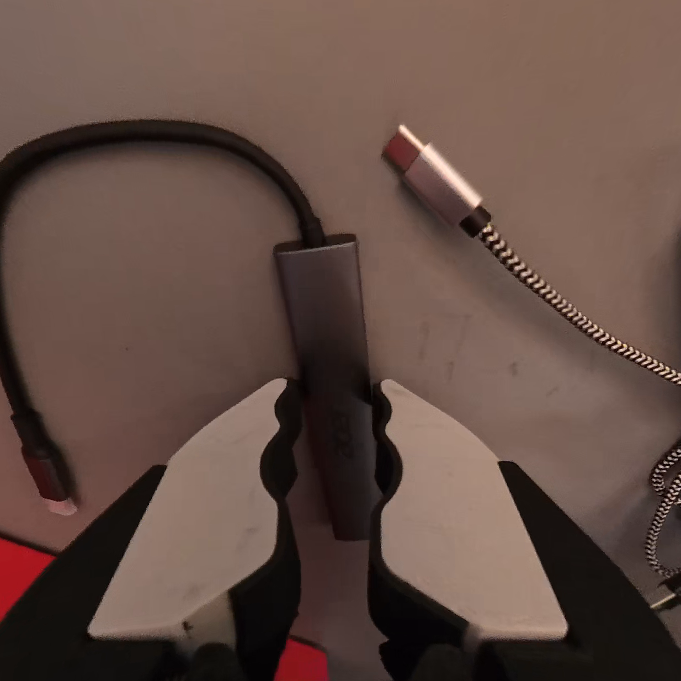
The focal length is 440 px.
the grey hub located at (328, 344) camera distance: 5.1 inches
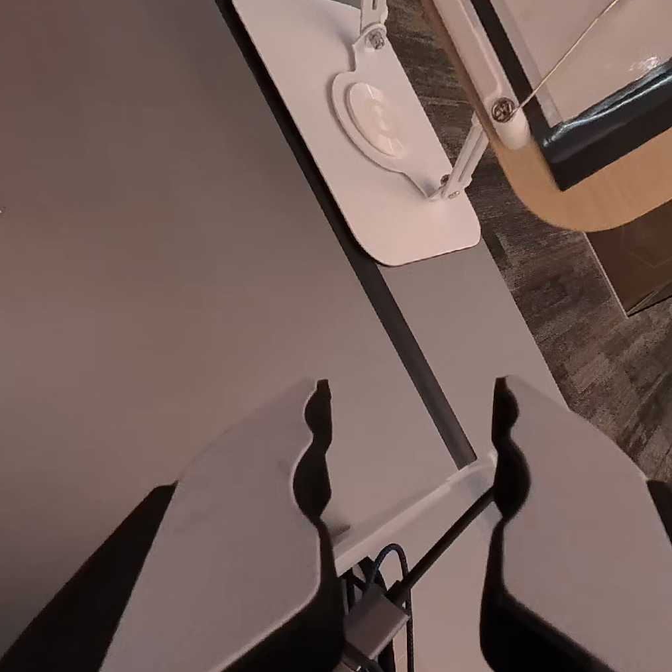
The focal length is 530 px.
the grey counter located at (57, 53) camera distance: 12.5 inches
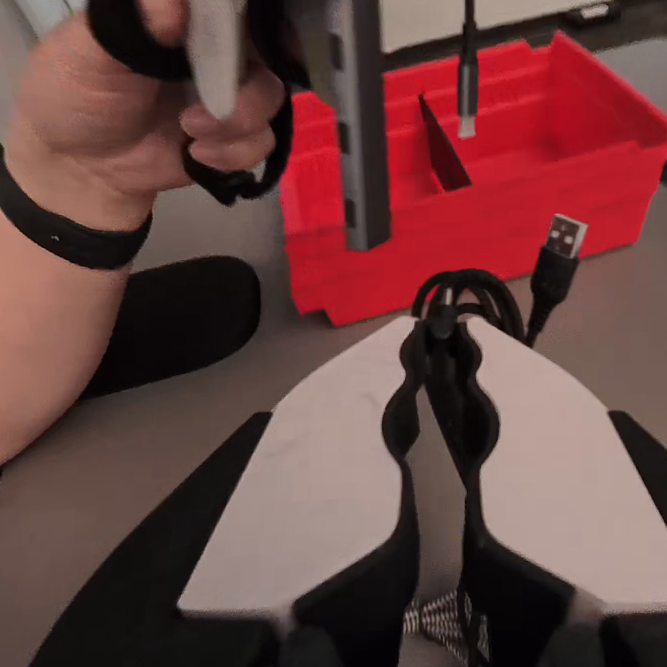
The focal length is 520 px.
point (485, 39) camera distance: 104.3 inches
